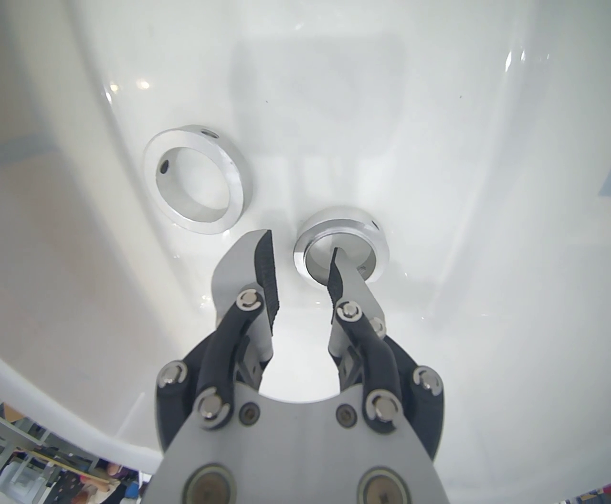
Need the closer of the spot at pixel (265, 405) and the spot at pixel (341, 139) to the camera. The spot at pixel (265, 405).
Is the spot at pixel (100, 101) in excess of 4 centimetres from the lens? Yes.
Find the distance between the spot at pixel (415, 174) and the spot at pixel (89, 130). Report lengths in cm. Approximately 16.4 centimetres.
